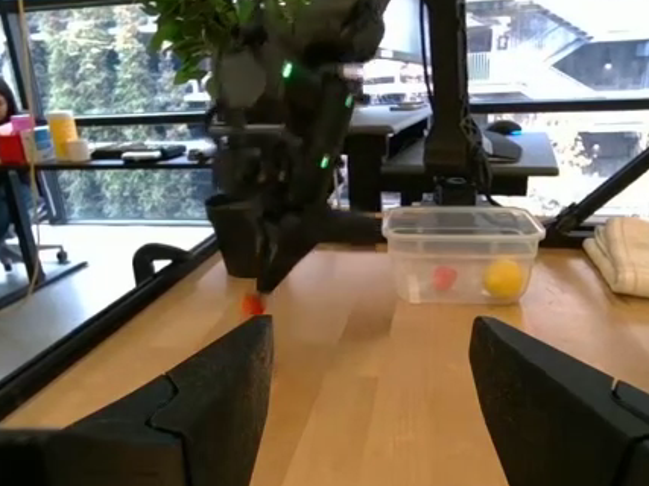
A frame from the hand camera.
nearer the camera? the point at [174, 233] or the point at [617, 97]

the point at [617, 97]

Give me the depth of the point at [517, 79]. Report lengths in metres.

2.6 m

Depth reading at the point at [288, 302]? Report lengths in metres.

0.6 m

